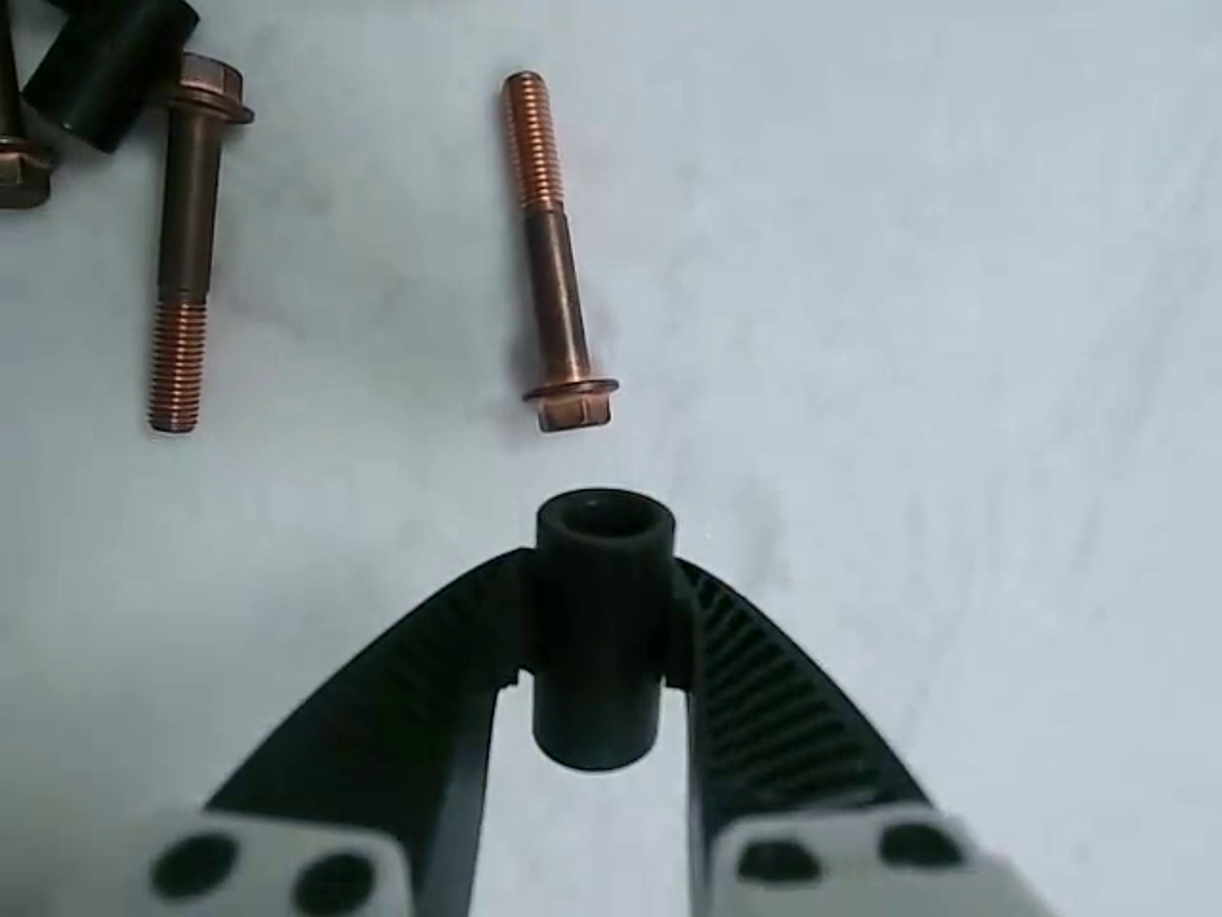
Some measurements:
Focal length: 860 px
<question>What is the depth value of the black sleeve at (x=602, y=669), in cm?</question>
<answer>Looks like 12.8 centimeters.</answer>
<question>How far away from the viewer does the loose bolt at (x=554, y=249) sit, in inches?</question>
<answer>The depth is 7.1 inches.</answer>
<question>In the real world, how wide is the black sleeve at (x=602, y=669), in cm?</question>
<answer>I'd say 2.1 centimeters.</answer>
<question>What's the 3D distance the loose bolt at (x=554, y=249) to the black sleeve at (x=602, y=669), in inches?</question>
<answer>Best guess: 3.6 inches.</answer>
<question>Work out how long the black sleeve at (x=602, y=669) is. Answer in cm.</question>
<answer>4.4 centimeters or so.</answer>
